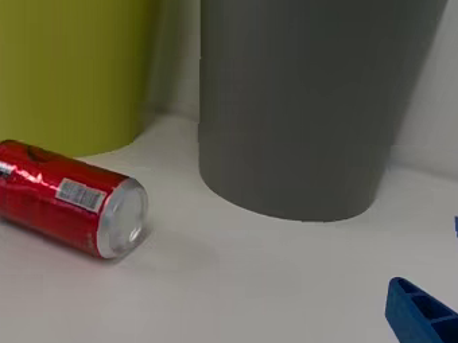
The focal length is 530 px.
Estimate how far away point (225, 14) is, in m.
0.37
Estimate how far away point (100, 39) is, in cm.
43.2
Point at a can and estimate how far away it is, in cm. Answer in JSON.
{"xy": [99, 213], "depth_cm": 30.8}
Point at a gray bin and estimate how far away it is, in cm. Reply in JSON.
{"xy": [311, 42], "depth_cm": 34.7}
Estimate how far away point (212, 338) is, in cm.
28.0
